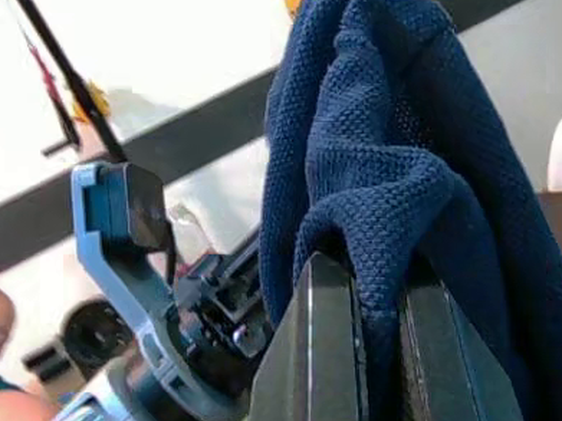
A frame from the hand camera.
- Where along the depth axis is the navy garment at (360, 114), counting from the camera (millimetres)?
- Maybe 104 millimetres.
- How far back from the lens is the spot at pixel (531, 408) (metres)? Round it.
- Estimated at 0.11 metres.
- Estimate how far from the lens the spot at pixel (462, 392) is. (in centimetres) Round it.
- Estimated at 7 centimetres.
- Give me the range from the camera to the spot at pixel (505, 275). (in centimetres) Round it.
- Roughly 11 centimetres.
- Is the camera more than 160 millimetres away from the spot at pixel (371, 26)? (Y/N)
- N
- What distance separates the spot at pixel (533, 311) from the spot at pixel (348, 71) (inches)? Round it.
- About 2 inches, straight-line.
